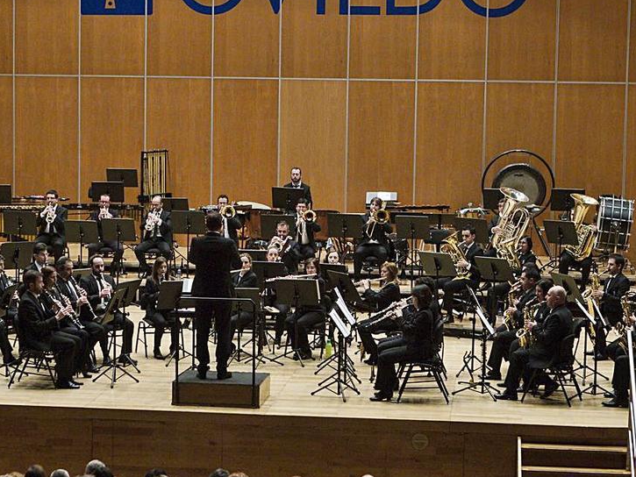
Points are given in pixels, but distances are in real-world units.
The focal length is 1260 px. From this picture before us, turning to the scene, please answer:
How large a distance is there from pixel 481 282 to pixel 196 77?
765cm

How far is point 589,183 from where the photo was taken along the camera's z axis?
2203 cm

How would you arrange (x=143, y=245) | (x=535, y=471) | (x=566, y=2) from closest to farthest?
(x=535, y=471) < (x=143, y=245) < (x=566, y=2)

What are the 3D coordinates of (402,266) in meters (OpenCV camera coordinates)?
(1.26, 0.43, 18.77)

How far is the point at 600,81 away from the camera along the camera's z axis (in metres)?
21.9

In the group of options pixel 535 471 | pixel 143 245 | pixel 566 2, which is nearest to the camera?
pixel 535 471

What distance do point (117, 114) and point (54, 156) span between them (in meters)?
1.38

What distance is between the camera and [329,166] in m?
22.4

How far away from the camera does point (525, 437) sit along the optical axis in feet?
37.1

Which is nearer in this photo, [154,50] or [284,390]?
[284,390]

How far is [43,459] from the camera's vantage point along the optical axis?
11674mm

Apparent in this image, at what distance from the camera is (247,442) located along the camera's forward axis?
37.8ft

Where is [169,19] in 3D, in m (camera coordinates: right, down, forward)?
(-2.64, -3.89, 22.25)

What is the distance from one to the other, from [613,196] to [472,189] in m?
2.81

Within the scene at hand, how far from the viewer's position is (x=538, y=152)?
868 inches

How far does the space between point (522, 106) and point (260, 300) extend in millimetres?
10496

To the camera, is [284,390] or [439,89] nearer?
[284,390]

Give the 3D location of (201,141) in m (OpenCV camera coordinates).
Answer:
(-2.09, -1.74, 22.45)

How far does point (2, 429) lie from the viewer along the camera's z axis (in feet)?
38.5

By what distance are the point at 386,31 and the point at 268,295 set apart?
8.78 meters

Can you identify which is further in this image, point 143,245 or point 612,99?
point 612,99

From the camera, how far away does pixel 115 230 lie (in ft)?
56.1

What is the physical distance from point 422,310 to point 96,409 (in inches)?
127
